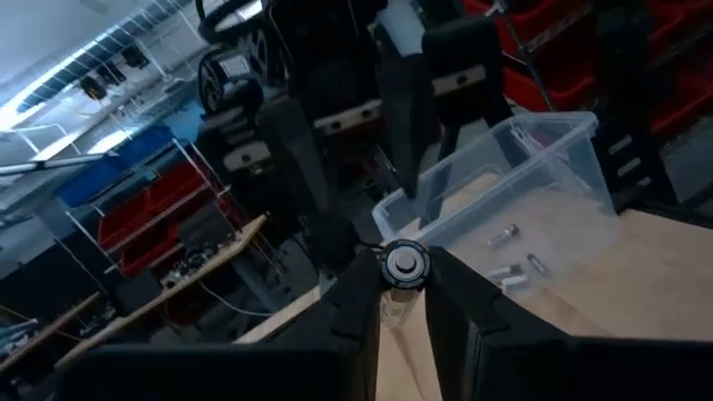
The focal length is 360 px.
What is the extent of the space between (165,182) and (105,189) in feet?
1.778

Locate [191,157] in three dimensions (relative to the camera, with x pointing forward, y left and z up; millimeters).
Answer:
(3385, 1580, 434)

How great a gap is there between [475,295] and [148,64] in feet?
15.696

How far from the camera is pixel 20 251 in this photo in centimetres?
384.1

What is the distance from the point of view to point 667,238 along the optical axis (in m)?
0.370

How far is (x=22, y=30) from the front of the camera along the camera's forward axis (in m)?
3.067

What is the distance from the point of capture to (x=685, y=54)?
1.457 metres

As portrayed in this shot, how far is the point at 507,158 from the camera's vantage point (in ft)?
1.857

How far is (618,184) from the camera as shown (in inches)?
24.05

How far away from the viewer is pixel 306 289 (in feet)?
10.195

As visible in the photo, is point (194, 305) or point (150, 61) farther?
point (150, 61)

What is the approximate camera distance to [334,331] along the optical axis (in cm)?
6.1

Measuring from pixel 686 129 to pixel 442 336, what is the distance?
1989 millimetres

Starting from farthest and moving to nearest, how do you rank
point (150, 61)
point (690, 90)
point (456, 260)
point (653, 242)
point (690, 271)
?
1. point (150, 61)
2. point (690, 90)
3. point (653, 242)
4. point (690, 271)
5. point (456, 260)

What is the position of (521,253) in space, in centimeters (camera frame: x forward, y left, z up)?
(40.3, -18.3, -5.6)

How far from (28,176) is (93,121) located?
2.724 ft

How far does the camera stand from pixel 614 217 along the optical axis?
0.409 meters

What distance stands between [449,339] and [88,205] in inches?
164.45

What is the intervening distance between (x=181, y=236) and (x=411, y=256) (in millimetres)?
3382

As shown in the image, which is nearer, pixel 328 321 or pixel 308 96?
pixel 328 321

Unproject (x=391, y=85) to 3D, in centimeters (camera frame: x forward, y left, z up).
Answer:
(19.1, -1.7, 6.3)

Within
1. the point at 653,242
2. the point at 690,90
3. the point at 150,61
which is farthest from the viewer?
the point at 150,61
